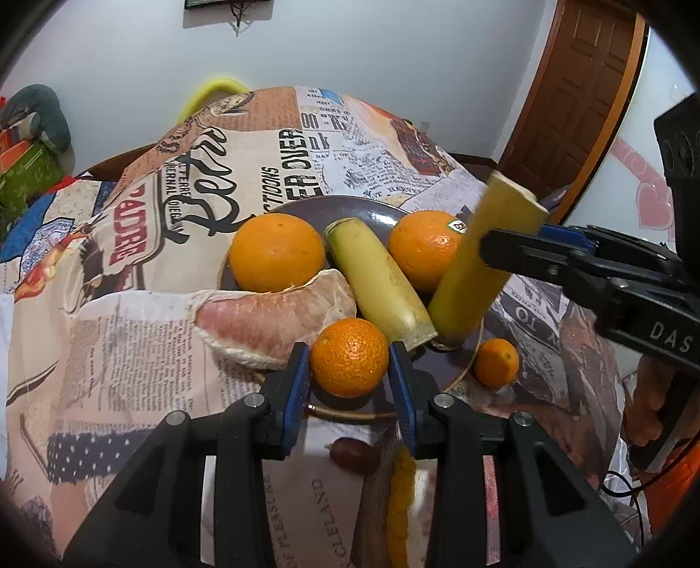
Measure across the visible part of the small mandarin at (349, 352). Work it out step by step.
Actual size ≈ 3.5 cm
Edge pixels: (347, 318), (352, 398)
Apparent size = √((352 - 347)² + (398 - 318)²) = 80 px
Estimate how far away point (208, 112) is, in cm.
40.8
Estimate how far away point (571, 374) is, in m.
0.169
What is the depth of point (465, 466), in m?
0.049
